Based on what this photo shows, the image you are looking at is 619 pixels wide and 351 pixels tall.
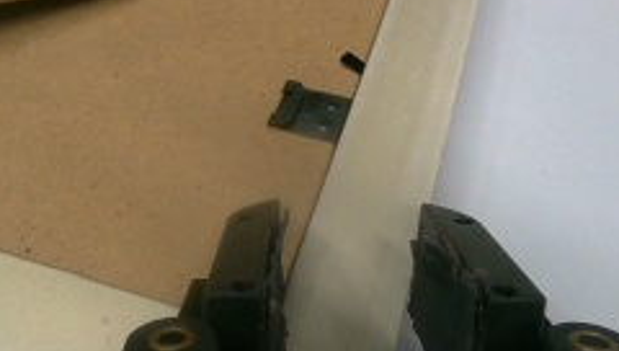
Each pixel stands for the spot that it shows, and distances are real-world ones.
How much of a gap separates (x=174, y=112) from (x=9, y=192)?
0.154 ft

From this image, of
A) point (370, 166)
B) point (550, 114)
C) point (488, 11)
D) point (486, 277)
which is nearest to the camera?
point (486, 277)

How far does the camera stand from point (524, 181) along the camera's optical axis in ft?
0.478

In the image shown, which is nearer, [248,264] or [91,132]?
[248,264]

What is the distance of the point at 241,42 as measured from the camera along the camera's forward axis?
17.2 centimetres

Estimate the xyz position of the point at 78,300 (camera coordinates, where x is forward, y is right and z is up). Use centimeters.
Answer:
(11.2, -4.7, -2.6)

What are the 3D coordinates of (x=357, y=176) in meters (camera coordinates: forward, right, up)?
(0.132, 0.011, -0.001)

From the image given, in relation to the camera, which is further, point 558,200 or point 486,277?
point 558,200

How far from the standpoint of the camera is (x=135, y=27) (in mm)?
176

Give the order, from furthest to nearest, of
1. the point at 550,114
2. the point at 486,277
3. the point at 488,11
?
1. the point at 488,11
2. the point at 550,114
3. the point at 486,277

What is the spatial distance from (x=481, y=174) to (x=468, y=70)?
0.037m

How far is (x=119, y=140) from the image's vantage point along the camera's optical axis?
0.486ft

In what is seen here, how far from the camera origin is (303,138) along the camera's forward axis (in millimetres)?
145

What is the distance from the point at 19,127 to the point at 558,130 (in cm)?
14.7

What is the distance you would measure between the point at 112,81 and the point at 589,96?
0.447ft

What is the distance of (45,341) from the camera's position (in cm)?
10.4

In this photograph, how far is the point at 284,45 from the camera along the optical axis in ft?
0.560

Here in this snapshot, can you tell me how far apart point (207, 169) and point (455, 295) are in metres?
0.078

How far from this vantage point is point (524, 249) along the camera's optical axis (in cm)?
13.5

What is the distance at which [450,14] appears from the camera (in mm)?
174

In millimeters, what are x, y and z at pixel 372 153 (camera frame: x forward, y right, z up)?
(138, 15, 5)

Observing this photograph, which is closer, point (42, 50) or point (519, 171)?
point (519, 171)

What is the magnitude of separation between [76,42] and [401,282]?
0.126 meters
